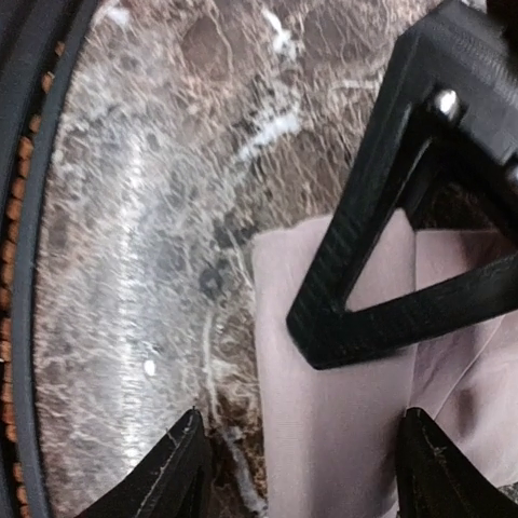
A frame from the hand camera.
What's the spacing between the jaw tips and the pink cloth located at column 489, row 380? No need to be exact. 0.07 meters
